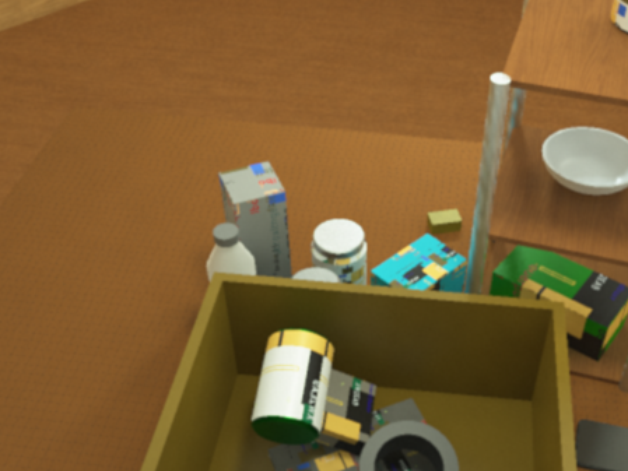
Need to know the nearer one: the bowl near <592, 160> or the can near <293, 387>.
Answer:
the can
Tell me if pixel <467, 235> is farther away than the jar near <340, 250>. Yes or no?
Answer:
yes
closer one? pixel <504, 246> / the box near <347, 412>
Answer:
the box near <347, 412>
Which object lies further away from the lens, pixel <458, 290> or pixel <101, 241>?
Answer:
pixel <101, 241>
